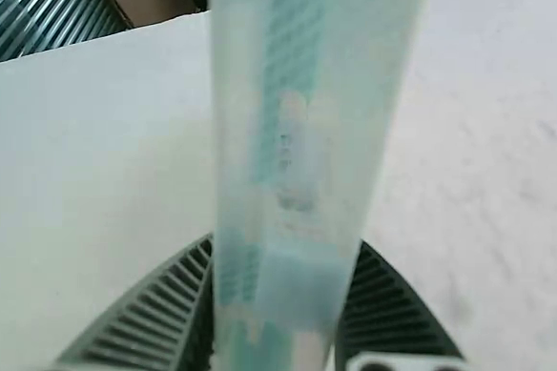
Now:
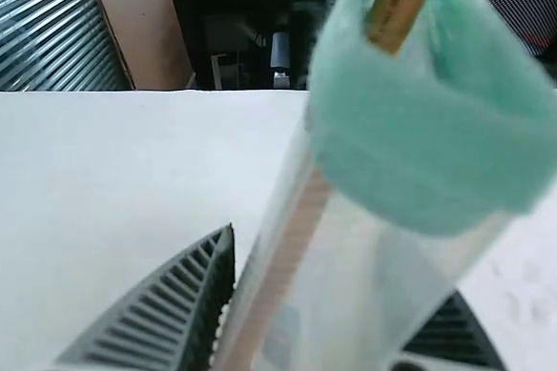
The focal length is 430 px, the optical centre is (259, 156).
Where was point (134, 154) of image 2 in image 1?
[135, 95]
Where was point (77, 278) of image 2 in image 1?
[102, 228]
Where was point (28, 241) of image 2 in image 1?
[49, 202]
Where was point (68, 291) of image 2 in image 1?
[95, 242]
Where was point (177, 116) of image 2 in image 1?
[173, 47]
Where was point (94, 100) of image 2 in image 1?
[87, 50]
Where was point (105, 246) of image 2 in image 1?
[123, 192]
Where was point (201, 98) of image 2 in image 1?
[194, 22]
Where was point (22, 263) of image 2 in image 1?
[47, 224]
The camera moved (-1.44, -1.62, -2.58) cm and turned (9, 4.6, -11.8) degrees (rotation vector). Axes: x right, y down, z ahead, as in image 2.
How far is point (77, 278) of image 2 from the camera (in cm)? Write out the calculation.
In image 1: (102, 228)
Lens distortion: small
With the camera's turn undone = (102, 228) rotated by (-9, -4.6, 11.8) degrees = (36, 263)
Disparity in x = 36 − 77 = -41 px
Pixels from centre = 36 − 259 = -223 px
Depth = (focal length × move right − pixels from centre × move ahead) ÷ disparity = (430 × (-1.44) − (-223) × (-2.58)) ÷ (-41) = (-619.2 − 575.34) ÷ (-41) = -1194.54 ÷ (-41) = 29.1 cm
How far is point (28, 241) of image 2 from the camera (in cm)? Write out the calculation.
In image 1: (49, 202)
Lens distortion: small
With the camera's turn undone = (49, 202) rotated by (-9, -4.6, 11.8) degrees = (-13, 224)
Disparity in x = -13 − 28 = -41 px
Pixels from centre = -13 − 259 = -272 px
Depth = (focal length × move right − pixels from centre × move ahead) ÷ disparity = (430 × (-1.44) − (-272) × (-2.58)) ÷ (-41) = (-619.2 − 701.76) ÷ (-41) = -1320.96 ÷ (-41) = 32.2 cm
